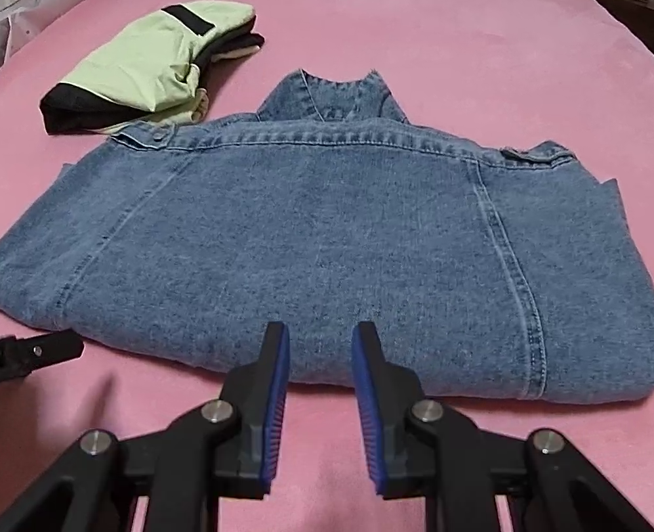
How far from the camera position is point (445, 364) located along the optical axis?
0.210m

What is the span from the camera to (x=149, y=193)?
335 mm

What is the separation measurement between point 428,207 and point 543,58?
1.475 feet

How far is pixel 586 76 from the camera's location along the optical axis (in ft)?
1.580

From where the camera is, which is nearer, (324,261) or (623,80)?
(324,261)

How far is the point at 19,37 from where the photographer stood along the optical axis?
82.7 cm

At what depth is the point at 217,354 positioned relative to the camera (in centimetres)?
23.1

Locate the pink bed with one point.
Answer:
[646,433]

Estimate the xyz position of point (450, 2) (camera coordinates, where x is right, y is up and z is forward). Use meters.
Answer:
(0.272, 0.558, 0.693)

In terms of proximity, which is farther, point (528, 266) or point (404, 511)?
point (528, 266)

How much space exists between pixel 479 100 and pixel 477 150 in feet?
0.427

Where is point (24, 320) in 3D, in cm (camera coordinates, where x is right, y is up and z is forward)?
(-25.5, -5.3, 26.7)

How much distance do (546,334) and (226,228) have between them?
235mm

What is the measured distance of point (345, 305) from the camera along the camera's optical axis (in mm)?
230

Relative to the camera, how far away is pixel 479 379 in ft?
0.680

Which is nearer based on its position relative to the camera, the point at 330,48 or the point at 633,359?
the point at 633,359

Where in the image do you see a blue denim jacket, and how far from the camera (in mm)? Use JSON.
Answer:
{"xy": [318, 236], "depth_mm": 283}

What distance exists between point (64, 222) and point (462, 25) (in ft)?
2.282

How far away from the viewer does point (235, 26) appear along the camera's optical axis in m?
0.496
